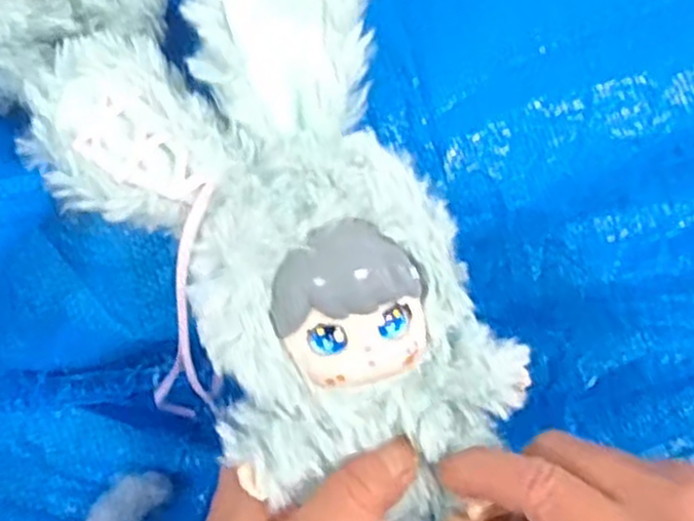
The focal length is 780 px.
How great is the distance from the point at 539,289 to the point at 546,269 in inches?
0.43

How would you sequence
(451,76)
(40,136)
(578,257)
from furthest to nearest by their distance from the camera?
(578,257) → (451,76) → (40,136)

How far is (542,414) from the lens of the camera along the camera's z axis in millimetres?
446

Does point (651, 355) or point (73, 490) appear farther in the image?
point (651, 355)

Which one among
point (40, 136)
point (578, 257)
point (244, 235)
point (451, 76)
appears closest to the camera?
point (244, 235)

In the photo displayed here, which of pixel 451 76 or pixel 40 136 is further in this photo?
pixel 451 76

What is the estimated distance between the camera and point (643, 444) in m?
0.44

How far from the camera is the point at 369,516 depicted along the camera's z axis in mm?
275

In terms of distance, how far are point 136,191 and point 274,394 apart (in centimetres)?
8.9

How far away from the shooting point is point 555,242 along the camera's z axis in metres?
0.41

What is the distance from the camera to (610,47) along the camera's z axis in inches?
13.73

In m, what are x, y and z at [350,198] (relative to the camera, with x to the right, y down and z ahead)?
(0.001, -0.021, 0.256)

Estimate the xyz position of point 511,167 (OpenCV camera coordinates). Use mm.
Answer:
(67, -40, 338)

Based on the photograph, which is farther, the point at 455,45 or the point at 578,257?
the point at 578,257

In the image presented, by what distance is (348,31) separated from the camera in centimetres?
28.0

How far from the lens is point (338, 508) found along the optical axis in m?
0.27

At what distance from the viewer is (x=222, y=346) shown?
0.27m

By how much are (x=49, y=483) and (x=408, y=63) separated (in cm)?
25.1

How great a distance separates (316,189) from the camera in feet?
0.82

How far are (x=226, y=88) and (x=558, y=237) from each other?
20.6 centimetres

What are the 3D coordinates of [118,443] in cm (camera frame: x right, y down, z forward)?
(-11.0, 8.8, 37.2)

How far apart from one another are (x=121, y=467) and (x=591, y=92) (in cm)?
27.0

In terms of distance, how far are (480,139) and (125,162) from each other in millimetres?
148
